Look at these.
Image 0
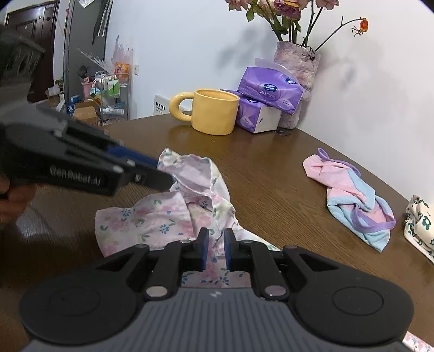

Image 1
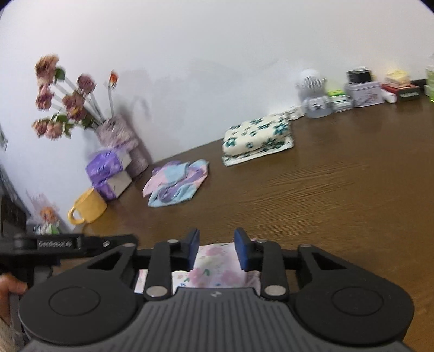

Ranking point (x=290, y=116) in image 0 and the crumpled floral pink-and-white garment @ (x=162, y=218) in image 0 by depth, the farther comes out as point (x=290, y=116) in image 0.
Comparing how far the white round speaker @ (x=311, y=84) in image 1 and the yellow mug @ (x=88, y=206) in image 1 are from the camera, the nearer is the white round speaker.
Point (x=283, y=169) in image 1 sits 35.1 centimeters from the camera.
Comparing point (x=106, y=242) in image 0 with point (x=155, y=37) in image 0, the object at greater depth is point (x=155, y=37) in image 0.
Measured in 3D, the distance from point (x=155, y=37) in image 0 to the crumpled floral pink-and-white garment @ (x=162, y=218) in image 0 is 135.3 centimeters.
